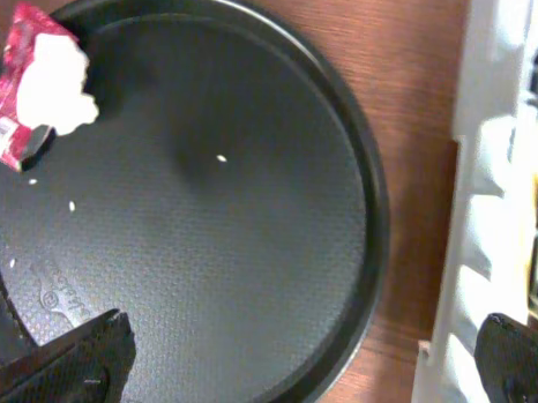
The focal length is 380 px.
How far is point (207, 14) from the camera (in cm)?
28.5
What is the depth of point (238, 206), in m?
0.291
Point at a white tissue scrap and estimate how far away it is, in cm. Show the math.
Position in the image: (55, 104)
Endpoints: (54, 127), (65, 36)
Span in pixels = sqrt((65 - 54)^2 + (127 - 36)^2) = 92 px
True span: about 6.8 cm
Distance = focal length * true span / span in pixels = 380 * 6.8 / 92 = 28.1 cm
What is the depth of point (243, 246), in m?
0.291
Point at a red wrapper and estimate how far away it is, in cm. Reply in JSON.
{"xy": [9, 141], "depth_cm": 30.0}
